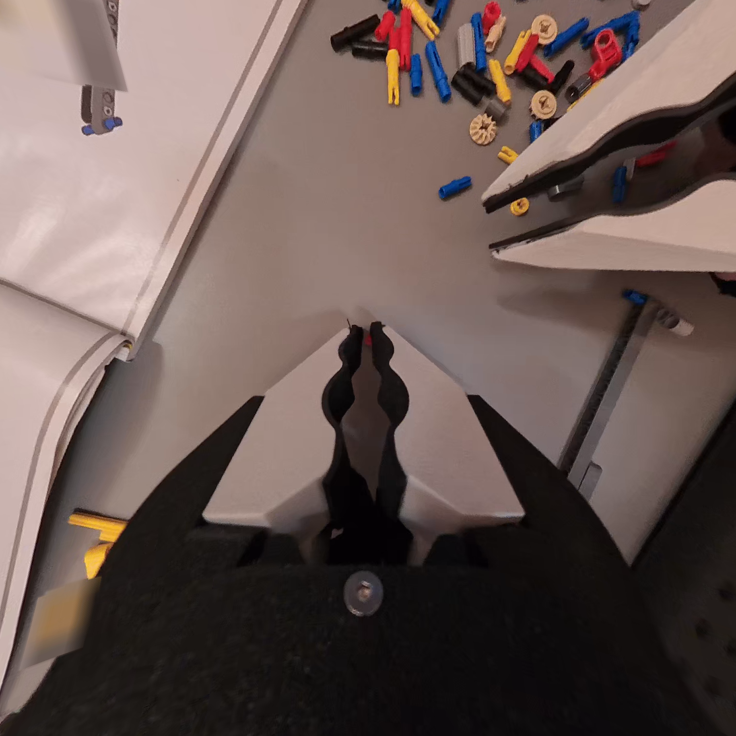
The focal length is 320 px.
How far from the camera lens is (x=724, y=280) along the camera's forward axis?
104 millimetres

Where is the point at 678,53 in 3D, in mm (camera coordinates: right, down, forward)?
(72, -73, 75)

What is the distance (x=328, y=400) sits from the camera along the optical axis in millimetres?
94

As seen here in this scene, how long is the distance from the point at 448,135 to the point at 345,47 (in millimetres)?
60

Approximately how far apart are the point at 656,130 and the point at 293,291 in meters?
0.130

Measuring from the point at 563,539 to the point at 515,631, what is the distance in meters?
0.022

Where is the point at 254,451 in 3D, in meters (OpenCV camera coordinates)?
(-0.028, 0.020, 0.078)

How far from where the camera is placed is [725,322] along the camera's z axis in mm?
174

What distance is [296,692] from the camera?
0.133 feet

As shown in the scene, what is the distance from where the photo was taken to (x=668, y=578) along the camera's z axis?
0.161m

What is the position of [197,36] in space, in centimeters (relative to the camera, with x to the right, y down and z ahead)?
(-7.1, -13.8, 13.5)

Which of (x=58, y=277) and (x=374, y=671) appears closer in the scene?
(x=374, y=671)

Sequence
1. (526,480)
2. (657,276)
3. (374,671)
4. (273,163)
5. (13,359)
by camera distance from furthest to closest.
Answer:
1. (657,276)
2. (273,163)
3. (13,359)
4. (526,480)
5. (374,671)

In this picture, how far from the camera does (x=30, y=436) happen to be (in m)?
0.117

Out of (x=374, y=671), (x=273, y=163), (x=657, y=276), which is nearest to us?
(x=374, y=671)

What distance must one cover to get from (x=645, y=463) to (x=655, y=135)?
0.160 meters

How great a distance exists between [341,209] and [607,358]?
0.505ft

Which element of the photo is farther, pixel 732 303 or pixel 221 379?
pixel 732 303

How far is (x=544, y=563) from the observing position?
57 millimetres

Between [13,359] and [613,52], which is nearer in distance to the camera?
[13,359]

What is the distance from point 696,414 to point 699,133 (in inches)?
5.73

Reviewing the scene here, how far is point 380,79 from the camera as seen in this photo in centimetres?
14.8

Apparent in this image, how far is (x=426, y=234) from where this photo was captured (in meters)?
0.154
